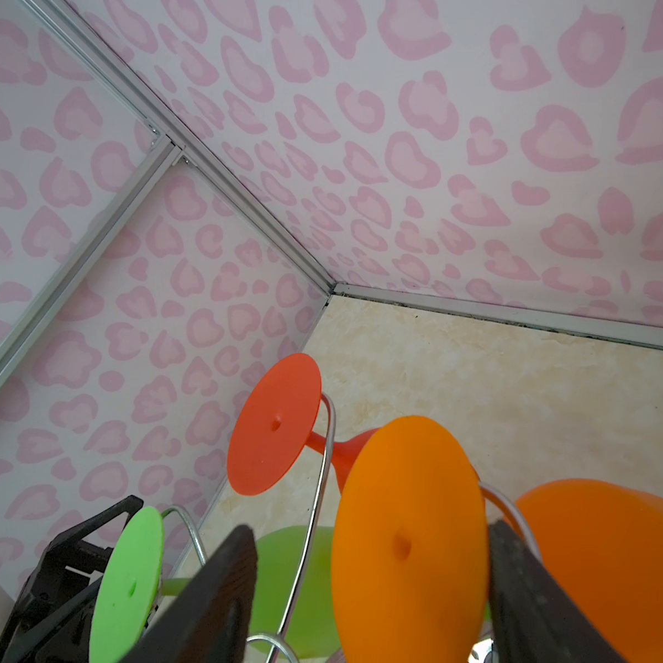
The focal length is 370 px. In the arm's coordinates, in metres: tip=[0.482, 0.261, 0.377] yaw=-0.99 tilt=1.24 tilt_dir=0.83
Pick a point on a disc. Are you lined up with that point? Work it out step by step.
Disc: pixel (274, 424)
Going straight down, the gripper lands at: (598, 625)
Offset right in the picture ≈ -0.086 m
Offset up in the picture ≈ 0.073 m
Picture right, in the arm's axes = (cos(yaw), sin(yaw)) = (cos(-0.99), sin(-0.99)) = (0.549, -0.836)
Picture up, in the arm's axes = (-sin(yaw), cos(yaw)) = (0.836, 0.549)
Move = offset right * picture right + offset up * picture up = -0.086 * (0.549, -0.836) + 0.073 * (0.836, 0.549) = (0.014, 0.112) m
Goal = tip + move = (0.482, 0.261) + (0.014, 0.112) = (0.496, 0.373) m
Distance to move = sqrt(0.014^2 + 0.112^2) = 0.113 m
Lined up (within 0.02 m)? 0.113 >= 0.02, so no
